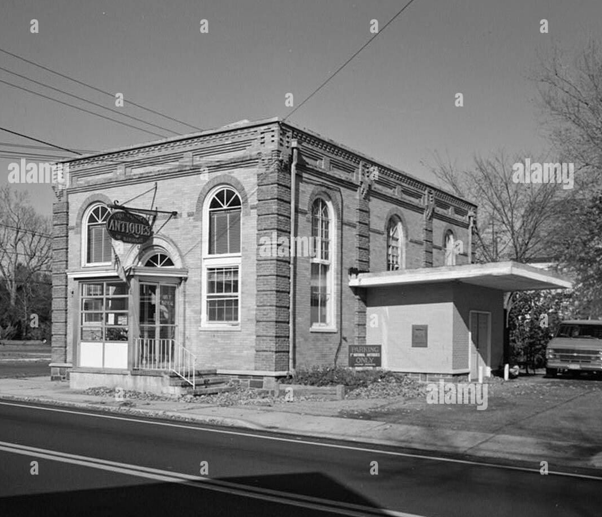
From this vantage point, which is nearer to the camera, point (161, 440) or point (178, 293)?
point (161, 440)

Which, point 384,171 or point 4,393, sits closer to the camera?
point 4,393

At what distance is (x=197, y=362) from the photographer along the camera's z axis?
2054cm

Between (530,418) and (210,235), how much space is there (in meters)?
10.5

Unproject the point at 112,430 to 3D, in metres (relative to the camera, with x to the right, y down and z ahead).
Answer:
(-3.35, 3.06, 12.67)

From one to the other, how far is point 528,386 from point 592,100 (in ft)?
47.3

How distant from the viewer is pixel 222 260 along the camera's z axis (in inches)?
807

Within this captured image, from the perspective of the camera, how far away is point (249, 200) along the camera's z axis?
20068mm

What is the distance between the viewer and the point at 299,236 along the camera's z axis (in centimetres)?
2065

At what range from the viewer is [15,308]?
6390 cm

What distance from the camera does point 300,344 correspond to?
66.7 feet

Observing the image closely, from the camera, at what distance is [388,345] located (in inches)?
891

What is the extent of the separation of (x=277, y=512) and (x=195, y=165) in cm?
1542

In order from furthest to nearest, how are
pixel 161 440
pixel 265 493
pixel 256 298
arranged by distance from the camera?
pixel 256 298 → pixel 161 440 → pixel 265 493

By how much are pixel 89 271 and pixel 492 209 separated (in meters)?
18.9

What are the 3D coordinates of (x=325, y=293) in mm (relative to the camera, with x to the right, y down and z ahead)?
(739, 1051, 21793)

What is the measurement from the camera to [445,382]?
21.1 m

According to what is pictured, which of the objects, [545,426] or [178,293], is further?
[178,293]

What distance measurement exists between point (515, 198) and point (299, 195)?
49.9 ft

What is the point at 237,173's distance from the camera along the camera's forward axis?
20.3m

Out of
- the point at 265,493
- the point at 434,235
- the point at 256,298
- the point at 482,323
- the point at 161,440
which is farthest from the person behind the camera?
the point at 434,235

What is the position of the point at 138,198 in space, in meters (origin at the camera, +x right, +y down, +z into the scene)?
(-5.06, -1.87, 22.30)

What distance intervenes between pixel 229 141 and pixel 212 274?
12.6ft
